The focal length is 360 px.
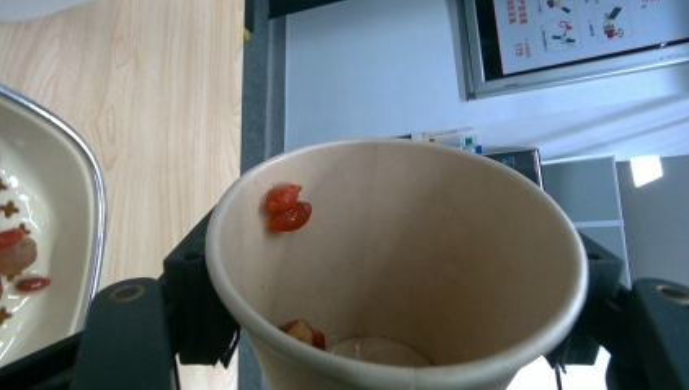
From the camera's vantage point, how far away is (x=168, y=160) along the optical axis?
374 millimetres

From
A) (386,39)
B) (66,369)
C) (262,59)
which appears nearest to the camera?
(66,369)

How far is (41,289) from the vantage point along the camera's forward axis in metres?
0.163

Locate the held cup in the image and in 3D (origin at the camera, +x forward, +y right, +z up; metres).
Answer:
(422, 243), at (0.122, 0.027, -0.017)

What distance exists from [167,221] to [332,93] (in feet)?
4.400

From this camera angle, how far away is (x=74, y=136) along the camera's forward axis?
0.531ft

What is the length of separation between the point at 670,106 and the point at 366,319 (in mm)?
1660

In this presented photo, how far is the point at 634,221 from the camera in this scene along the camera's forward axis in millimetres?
1848

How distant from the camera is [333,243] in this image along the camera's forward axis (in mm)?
123

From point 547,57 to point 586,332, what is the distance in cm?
151.5

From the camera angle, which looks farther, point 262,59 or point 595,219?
point 595,219

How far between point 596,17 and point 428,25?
0.599m

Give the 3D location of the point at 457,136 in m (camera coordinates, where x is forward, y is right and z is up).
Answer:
(1.440, 0.461, 0.239)

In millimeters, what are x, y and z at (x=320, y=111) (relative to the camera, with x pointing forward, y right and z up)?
(1617, -108, 380)

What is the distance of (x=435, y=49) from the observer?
4.811 ft

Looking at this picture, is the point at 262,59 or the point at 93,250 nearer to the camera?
the point at 93,250

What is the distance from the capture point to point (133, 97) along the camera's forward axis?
1.119 feet

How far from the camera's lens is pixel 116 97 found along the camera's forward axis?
32.4 centimetres
